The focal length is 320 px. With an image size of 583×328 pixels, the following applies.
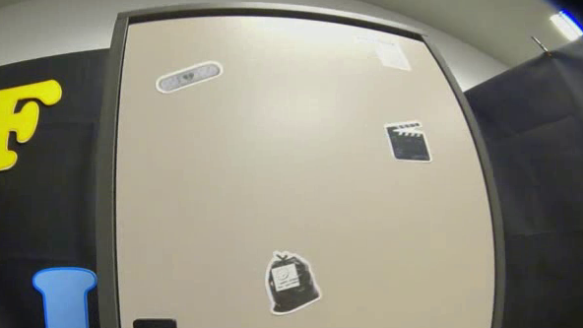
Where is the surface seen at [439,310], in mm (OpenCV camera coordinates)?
(148, 138, 251)

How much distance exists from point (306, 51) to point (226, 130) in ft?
0.472

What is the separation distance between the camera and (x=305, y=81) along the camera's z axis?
12.28 inches

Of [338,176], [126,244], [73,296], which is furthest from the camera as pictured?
[73,296]

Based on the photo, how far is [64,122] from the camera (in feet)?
2.303

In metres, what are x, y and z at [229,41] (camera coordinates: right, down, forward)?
(-0.053, -0.152, 0.319)

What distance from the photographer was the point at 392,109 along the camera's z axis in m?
0.320

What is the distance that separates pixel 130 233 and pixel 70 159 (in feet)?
1.998

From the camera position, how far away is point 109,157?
24.4cm

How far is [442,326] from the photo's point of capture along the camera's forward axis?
0.808 feet

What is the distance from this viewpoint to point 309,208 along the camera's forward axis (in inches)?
10.18

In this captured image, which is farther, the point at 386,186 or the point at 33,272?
the point at 33,272

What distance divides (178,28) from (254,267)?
0.971ft

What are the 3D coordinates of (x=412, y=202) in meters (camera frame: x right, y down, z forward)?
(0.112, 0.032, 0.283)

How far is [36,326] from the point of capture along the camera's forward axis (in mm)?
462

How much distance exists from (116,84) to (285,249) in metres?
0.234

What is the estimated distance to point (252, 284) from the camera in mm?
224

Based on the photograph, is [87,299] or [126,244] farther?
[87,299]

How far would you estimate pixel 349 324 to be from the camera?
228 mm

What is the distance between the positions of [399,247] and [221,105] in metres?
0.207

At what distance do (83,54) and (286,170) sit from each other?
917 millimetres

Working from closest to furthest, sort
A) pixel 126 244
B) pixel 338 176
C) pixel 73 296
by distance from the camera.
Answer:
pixel 126 244 < pixel 338 176 < pixel 73 296

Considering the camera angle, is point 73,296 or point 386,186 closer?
point 386,186
